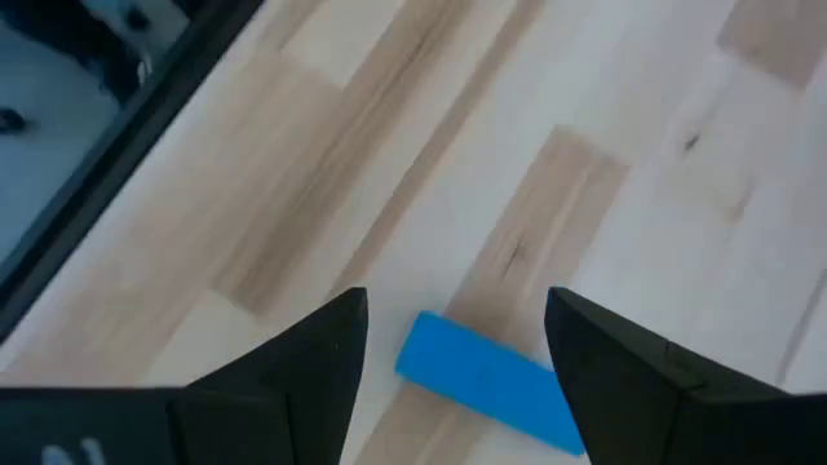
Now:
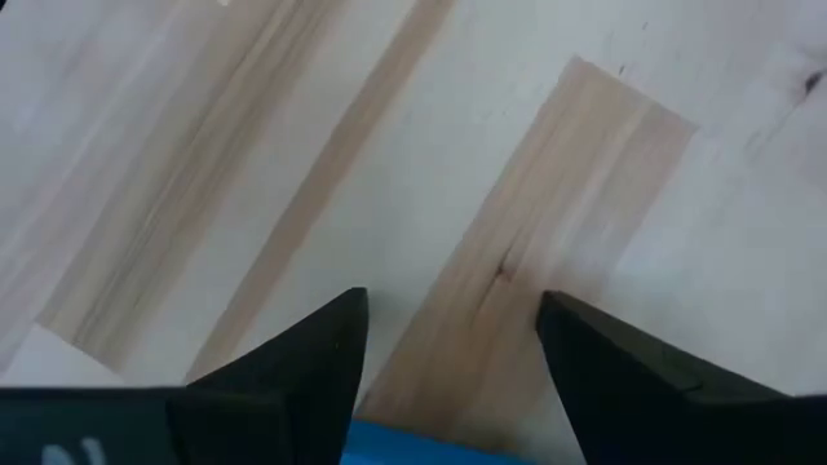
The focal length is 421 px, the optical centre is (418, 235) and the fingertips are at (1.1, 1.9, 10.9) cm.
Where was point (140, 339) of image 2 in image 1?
[280, 295]
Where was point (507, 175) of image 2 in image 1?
[518, 194]
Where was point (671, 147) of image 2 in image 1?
[615, 179]
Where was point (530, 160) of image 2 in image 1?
[532, 185]
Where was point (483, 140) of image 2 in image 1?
[504, 171]
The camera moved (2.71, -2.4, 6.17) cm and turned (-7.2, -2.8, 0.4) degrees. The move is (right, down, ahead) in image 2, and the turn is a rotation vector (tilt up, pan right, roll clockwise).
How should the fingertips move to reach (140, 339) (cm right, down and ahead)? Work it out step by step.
Same point in image 1: (280, 295)
Lens distortion: small
Corrected for the turn = (280, 295) rotated by (7.2, 2.8, -0.4) degrees = (304, 242)
Shift in x = 304 - 140 = 164 px
Pixels from centre = 304 - 418 = -114 px
Depth = (focal length · move right - pixels from centre · move ahead) / shift = (421 · 2.71 - (-114) · 6.17) / 164 = (1140.91 - (-703.38)) / 164 = 1844.29 / 164 = 11.2 cm
Right of the camera = (x - centre x) · depth / focal length = (140 - 418) · 11.2 / 421 = -7.4 cm
Down from the camera = (y - centre y) · depth / focal length = (339 - 235) · 11.2 / 421 = 2.8 cm
From the fingertips = (right, down, depth) - fingertips = (-7.4, 2.8, 11.2) - (1.1, 1.9, 10.9) = (-8.5, 0.9, 0.3) cm
Is that point where the fingertips would close? no
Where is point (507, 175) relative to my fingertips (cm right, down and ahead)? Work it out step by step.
Same point in image 1: (518, 194)
Lens distortion: small
Corrected for the turn = (518, 194) rotated by (7.2, 2.8, -0.4) degrees = (542, 138)
Shift in y = 138 - 175 = -37 px
Pixels from centre = 138 - 235 = -97 px
Depth = (focal length · move down - pixels from centre · move ahead) / shift = (421 · (-2.4) - (-97) · 6.17) / (-37) = (-1010.4 - (-598.49)) / (-37) = -411.91 / (-37) = 11.1 cm
Right of the camera = (x - centre x) · depth / focal length = (507 - 418) · 11.1 / 421 = 2.3 cm
Down from the camera = (y - centre y) · depth / focal length = (175 - 235) · 11.1 / 421 = -1.6 cm
From the fingertips = (right, down, depth) - fingertips = (2.3, -1.6, 11.1) - (1.1, 1.9, 10.9) = (1.2, -3.5, 0.2) cm
Is that point where the fingertips would close? no
